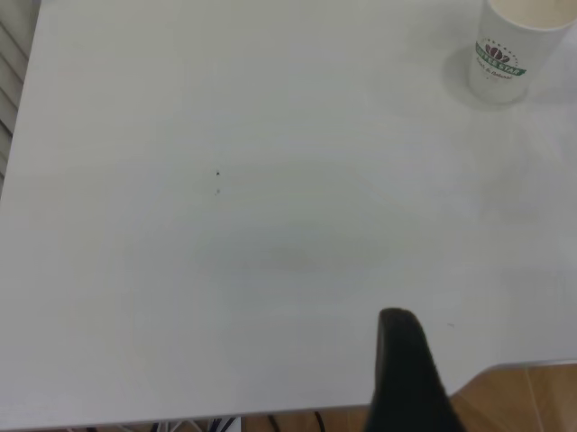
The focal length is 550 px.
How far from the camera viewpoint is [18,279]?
509 mm

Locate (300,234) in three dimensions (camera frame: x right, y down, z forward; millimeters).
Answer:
(6, 11, 522)

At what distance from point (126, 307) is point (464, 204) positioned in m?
0.329

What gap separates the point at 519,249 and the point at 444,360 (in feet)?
0.422

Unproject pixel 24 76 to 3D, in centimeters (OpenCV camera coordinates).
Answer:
(-32.2, -17.5, 66.6)

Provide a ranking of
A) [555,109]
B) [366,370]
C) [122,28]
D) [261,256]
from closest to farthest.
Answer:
[366,370], [261,256], [555,109], [122,28]

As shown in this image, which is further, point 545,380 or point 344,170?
point 545,380

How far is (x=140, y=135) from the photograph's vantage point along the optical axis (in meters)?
0.573

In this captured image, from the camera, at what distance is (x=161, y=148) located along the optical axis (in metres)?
0.566

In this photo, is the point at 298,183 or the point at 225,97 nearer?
the point at 298,183

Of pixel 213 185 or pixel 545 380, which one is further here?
pixel 545 380

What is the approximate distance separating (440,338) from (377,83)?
27.9cm

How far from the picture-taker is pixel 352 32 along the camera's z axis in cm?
62.5

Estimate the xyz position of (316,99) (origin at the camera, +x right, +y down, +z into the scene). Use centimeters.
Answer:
(2.4, -13.1, 58.7)

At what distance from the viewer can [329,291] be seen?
49.8 cm

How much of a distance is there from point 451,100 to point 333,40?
0.486 ft

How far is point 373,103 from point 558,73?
0.659 ft

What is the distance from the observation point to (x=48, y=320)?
0.492m

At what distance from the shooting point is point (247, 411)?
0.458m

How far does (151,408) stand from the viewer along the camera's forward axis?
0.460 meters

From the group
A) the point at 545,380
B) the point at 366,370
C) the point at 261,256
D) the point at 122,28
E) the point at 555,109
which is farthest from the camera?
the point at 545,380

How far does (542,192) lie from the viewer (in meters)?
0.535

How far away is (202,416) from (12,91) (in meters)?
0.446
